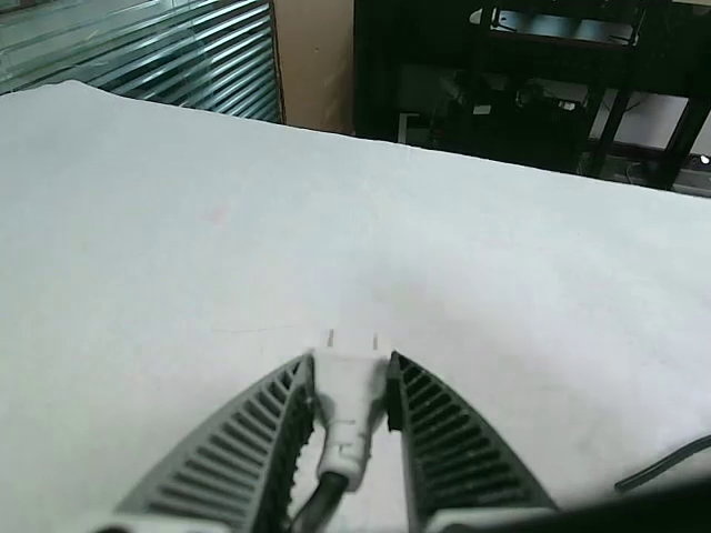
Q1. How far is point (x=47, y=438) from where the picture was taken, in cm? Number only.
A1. 20.7

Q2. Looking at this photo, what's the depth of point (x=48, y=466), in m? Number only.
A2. 0.199

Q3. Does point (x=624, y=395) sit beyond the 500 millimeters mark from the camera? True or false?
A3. False

